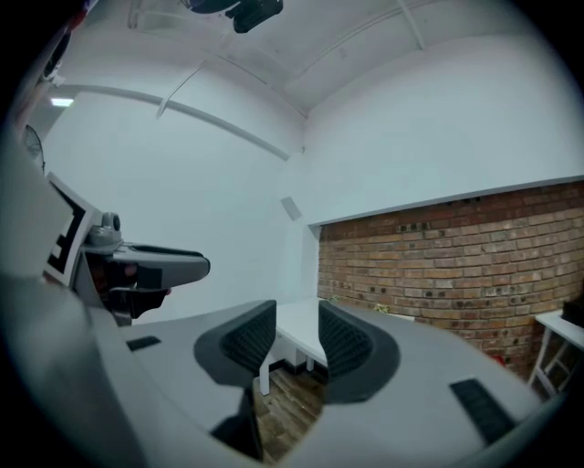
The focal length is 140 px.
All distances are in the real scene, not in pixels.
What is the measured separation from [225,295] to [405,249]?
1.243 meters

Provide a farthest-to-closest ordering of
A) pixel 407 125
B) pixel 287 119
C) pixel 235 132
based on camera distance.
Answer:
pixel 287 119
pixel 235 132
pixel 407 125

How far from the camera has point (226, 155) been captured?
968mm

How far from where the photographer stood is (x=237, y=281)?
925mm

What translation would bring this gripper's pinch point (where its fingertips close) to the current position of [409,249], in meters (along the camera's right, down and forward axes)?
(0.717, 0.052, 0.617)

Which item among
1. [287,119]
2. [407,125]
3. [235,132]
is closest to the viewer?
[407,125]

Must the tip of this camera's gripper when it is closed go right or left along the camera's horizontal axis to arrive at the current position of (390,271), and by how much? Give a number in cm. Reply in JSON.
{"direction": "right", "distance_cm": 62.2}

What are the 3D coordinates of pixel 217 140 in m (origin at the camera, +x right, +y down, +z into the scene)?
(-0.658, -0.764, 0.922)

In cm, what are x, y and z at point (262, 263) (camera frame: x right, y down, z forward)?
(-27.8, 25.2, 107.2)

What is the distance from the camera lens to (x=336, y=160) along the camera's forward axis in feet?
3.616

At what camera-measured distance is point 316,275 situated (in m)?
1.236

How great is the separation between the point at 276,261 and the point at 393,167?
3.689 feet

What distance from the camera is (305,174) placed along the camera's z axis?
1338 mm

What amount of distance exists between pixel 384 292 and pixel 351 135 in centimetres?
126.9

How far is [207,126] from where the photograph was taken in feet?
2.836

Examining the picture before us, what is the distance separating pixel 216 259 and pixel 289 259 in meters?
0.624

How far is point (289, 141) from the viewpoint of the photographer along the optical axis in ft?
4.500

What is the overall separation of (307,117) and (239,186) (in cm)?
149.5

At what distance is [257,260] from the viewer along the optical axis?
104.8cm

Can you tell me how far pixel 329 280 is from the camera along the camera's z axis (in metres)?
1.125

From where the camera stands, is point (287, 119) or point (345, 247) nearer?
point (345, 247)

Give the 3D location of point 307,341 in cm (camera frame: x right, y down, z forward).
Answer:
(4.6, 44.7, 47.6)

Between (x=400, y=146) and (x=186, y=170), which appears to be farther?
(x=186, y=170)

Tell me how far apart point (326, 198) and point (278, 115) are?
1.191 metres

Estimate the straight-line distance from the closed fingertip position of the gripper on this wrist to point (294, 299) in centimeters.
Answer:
113.5

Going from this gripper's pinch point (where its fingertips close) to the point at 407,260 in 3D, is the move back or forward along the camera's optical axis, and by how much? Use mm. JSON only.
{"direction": "forward", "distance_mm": 611}

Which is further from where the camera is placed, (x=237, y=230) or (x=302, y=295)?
(x=302, y=295)
